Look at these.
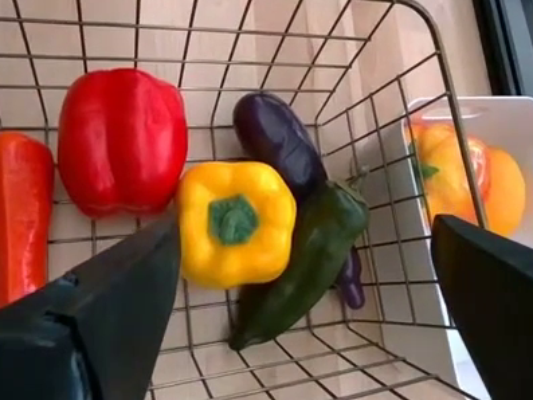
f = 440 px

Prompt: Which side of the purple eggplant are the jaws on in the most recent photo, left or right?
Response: Left

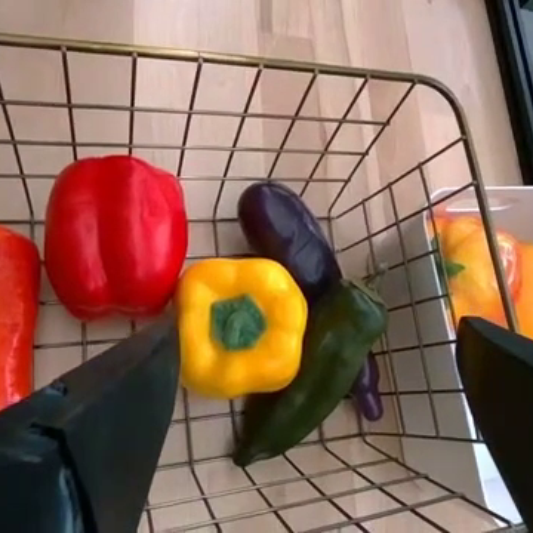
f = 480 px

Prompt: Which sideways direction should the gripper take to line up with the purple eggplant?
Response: Right

